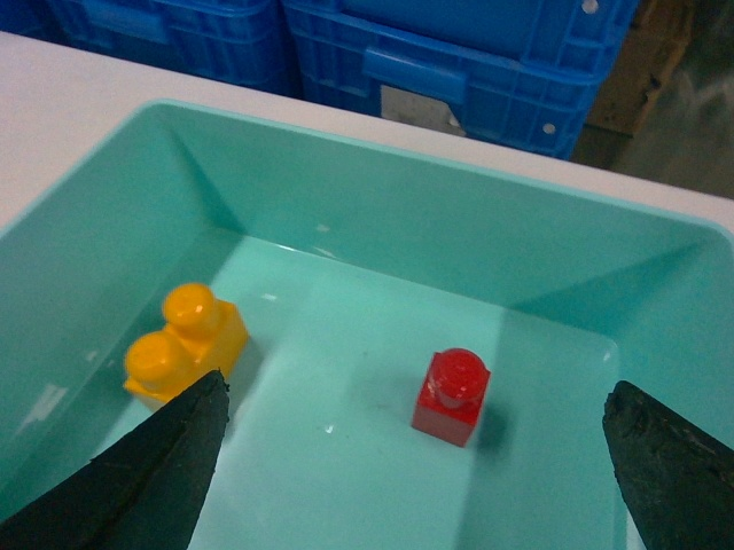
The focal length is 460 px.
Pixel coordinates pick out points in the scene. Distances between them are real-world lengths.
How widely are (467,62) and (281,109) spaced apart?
17.6cm

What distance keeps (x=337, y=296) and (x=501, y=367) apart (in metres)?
0.113

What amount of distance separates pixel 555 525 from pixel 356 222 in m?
0.198

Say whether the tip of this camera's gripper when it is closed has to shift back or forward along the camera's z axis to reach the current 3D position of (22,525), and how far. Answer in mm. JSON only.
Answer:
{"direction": "back", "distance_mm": 42}

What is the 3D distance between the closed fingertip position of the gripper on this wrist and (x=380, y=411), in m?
0.167

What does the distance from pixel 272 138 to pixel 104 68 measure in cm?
34.4

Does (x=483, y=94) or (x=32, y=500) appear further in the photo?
(x=483, y=94)

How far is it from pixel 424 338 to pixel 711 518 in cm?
21.6

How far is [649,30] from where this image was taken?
2.296 feet

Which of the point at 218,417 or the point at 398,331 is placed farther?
the point at 398,331

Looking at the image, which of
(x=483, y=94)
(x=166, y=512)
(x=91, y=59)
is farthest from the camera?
(x=91, y=59)

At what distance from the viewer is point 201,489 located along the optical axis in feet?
0.288

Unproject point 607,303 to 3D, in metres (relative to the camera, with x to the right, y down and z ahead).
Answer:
(0.137, 0.008, 0.266)

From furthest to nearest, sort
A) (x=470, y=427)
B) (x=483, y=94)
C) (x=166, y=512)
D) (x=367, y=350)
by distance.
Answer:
(x=483, y=94), (x=367, y=350), (x=470, y=427), (x=166, y=512)

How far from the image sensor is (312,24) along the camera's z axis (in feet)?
1.490

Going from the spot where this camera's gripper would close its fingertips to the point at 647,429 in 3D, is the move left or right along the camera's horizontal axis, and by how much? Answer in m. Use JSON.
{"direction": "right", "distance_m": 0.043}

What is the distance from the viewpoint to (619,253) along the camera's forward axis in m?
0.239

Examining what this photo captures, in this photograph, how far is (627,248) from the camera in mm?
234

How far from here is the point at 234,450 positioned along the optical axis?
24.9 cm

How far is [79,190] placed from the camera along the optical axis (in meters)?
0.236

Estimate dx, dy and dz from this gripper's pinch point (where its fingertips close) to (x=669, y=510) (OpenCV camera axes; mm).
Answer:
(44, 16, -20)

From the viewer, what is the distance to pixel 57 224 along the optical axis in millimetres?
229

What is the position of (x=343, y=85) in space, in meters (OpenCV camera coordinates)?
(-0.031, -0.221, 0.496)

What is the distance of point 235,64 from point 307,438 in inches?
16.39

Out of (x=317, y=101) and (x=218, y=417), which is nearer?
(x=218, y=417)

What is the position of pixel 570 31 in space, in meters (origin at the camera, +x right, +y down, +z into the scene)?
(0.154, -0.201, 0.354)

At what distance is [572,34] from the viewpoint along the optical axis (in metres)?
0.359
